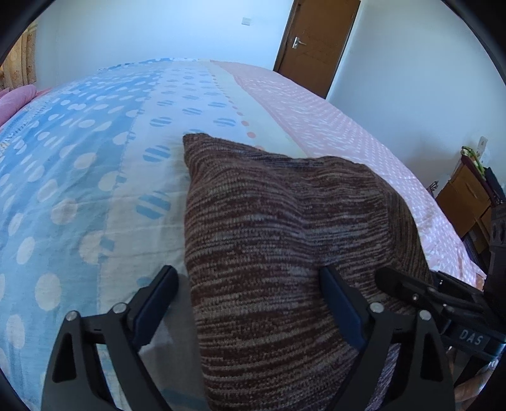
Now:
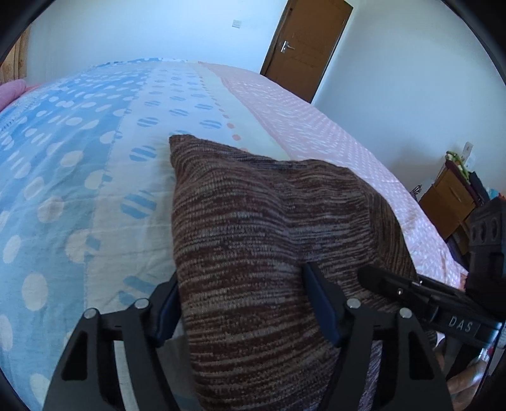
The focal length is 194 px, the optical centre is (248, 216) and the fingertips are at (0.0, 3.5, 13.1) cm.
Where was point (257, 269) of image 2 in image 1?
[270, 273]
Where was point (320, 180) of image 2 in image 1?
[337, 178]
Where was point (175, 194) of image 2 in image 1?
[188, 195]
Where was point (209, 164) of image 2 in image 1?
[223, 164]
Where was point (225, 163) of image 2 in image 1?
[239, 163]
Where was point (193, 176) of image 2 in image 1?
[206, 176]
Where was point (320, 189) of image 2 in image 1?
[337, 187]
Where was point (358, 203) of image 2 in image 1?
[376, 202]
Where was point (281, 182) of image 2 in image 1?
[297, 181]
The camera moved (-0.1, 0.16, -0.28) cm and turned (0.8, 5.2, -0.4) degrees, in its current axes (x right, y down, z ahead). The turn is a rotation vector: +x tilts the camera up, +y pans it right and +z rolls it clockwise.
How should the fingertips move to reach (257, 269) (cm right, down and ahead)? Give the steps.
In image 1: (270, 273)
Lens distortion: small
Without the rotation = (270, 273) rotated by (-0.8, -5.2, 0.4) degrees = (252, 276)
Shift in y = 276 − 269 = 7 px, too small to triangulate
Depth by eye ≈ 8.7 cm
Right of the camera = (x − centre x) × depth ÷ focal length = (257 − 248) × 8.7 ÷ 194 = 0.4 cm
Down from the camera = (y − centre y) × depth ÷ focal length = (269 − 216) × 8.7 ÷ 194 = 2.4 cm
Offset = (right, down, depth) − fingertips = (0.4, 2.4, 8.7) − (0.0, 3.5, 13.1) = (0.4, -1.1, -4.4) cm
Is that point where the fingertips would close? no
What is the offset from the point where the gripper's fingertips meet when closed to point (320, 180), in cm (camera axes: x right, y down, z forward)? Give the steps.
In image 1: (337, 178)
Lens distortion: small
Without the rotation = (337, 178) rotated by (-0.8, -5.2, 0.4) degrees = (317, 183)
Shift in x = 317 − 320 = -3 px, too small to triangulate
Depth by eye ≈ 15.5 cm
Right of the camera ≈ 6.1 cm
Down from the camera ≈ -3.0 cm
Offset = (right, down, depth) − fingertips = (6.1, -3.0, 15.5) − (0.0, 3.5, 13.1) = (6.1, -6.5, 2.4) cm
Is that point where the fingertips would close? no
